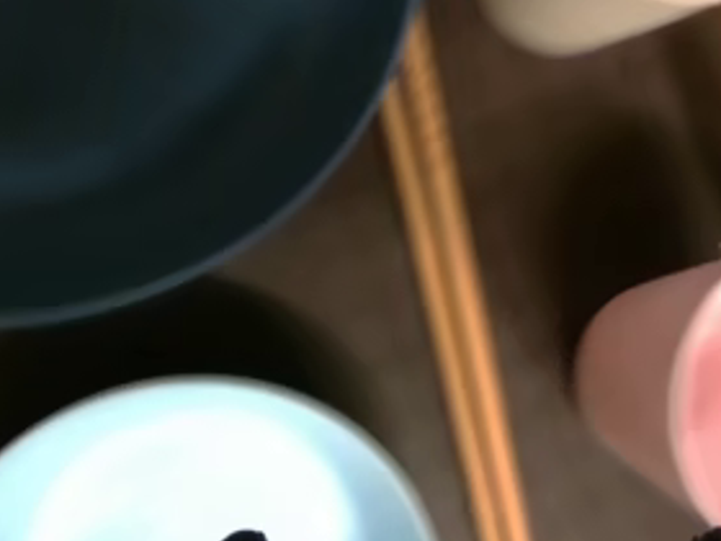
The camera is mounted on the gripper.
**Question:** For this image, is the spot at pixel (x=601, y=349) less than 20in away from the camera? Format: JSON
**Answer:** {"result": true}

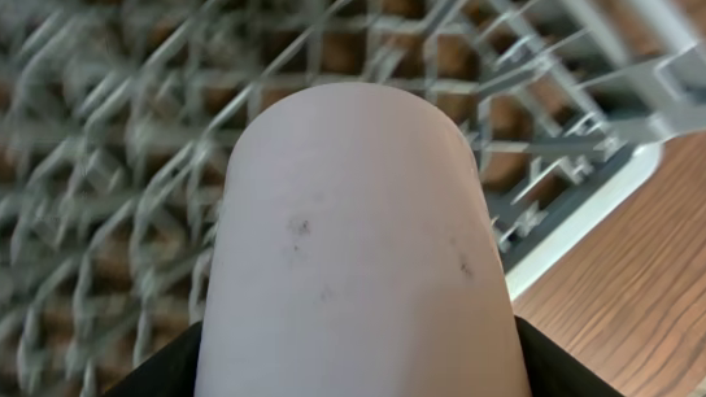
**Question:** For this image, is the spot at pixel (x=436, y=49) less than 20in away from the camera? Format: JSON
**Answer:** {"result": true}

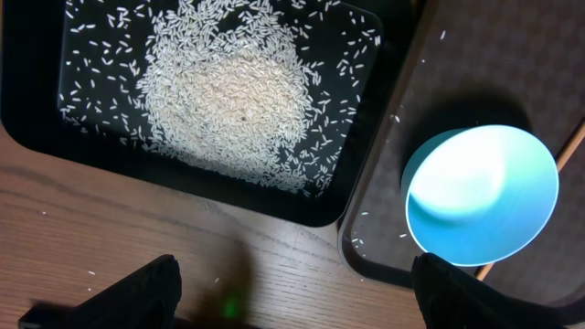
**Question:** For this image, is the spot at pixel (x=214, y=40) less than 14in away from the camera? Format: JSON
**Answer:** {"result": true}

